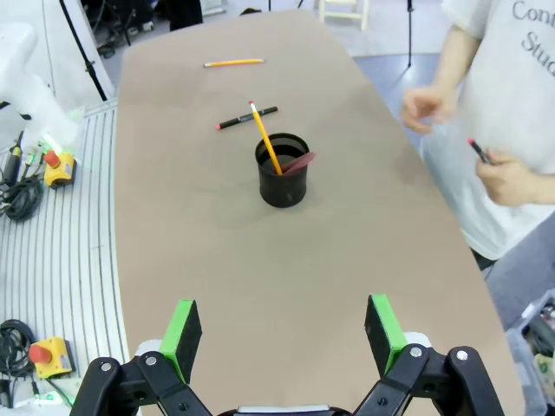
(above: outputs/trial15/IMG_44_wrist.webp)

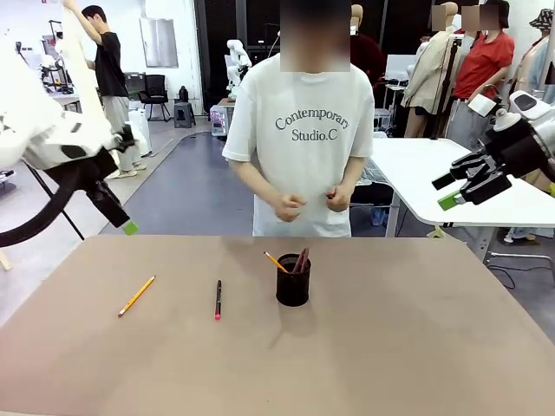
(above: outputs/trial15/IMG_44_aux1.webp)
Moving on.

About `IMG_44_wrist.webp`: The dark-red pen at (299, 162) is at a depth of forty-six centimetres.
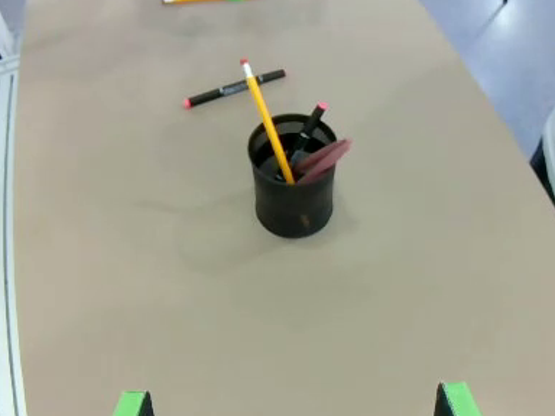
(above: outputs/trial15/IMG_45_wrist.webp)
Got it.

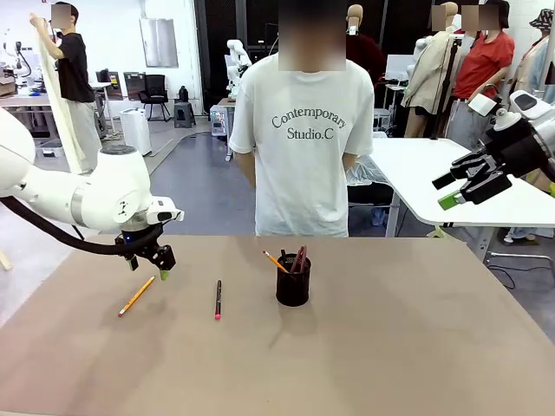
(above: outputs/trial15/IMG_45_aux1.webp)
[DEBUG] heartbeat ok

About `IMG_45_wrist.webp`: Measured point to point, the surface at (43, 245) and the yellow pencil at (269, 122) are twenty-nine centimetres apart.
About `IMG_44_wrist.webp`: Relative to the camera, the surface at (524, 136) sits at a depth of forty-one centimetres.
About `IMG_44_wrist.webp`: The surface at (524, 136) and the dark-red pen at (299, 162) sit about thirty-nine centimetres from each other.
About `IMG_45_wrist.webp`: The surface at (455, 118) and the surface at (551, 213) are sixteen centimetres apart.
